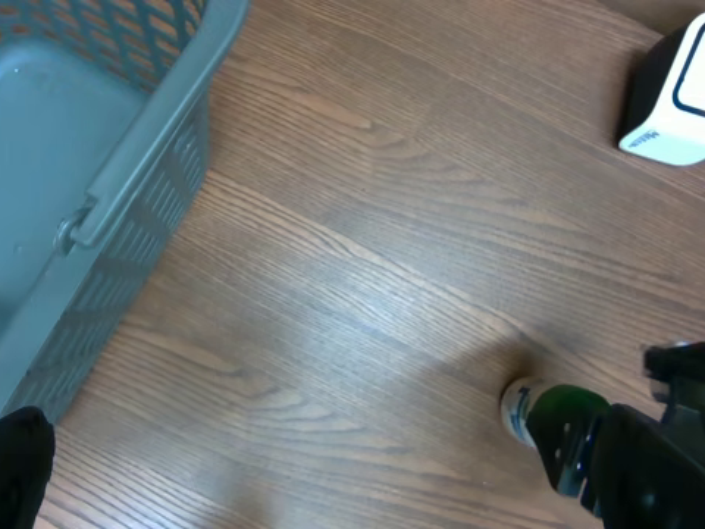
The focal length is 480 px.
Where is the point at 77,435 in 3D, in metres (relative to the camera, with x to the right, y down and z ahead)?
(-0.257, 0.160, 0.420)

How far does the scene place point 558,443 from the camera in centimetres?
36.1

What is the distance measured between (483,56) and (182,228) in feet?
1.219

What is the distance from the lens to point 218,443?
1.451 ft

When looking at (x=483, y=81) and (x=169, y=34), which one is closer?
(x=169, y=34)

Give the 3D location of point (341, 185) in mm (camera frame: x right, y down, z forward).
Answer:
(-12, -80, 490)

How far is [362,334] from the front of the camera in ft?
1.566

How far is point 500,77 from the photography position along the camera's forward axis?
534mm

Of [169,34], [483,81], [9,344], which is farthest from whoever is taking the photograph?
[483,81]

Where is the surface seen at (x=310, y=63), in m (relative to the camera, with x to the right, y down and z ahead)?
(-0.045, -0.210, 0.498)

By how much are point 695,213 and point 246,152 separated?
19.41 inches

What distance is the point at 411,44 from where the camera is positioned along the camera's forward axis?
0.520 meters

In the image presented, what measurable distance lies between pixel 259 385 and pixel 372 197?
0.219m

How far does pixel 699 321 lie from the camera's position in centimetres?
54.3

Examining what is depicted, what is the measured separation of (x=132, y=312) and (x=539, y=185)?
0.438m

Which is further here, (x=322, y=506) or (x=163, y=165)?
(x=322, y=506)

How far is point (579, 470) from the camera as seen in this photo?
13.53 inches

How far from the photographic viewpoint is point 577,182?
0.536 meters

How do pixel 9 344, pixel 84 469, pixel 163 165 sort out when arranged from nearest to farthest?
pixel 9 344 → pixel 163 165 → pixel 84 469

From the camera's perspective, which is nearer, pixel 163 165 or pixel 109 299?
pixel 163 165

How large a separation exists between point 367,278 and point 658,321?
0.317 metres

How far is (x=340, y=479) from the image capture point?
0.459 meters

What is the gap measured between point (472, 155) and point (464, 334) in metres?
0.188
